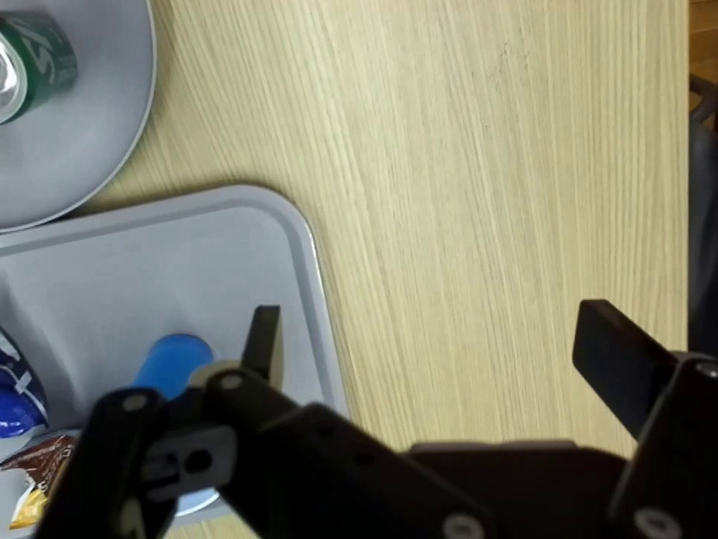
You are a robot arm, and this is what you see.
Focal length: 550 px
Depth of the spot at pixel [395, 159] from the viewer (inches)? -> 17.0 inches
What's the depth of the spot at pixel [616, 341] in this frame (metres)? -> 0.141 metres
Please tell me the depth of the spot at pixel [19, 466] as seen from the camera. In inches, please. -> 15.6 inches
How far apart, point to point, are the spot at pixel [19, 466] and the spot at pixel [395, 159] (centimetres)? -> 36.8 centimetres
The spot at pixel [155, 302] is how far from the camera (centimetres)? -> 43.2 centimetres
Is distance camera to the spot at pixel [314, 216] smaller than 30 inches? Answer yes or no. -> Yes
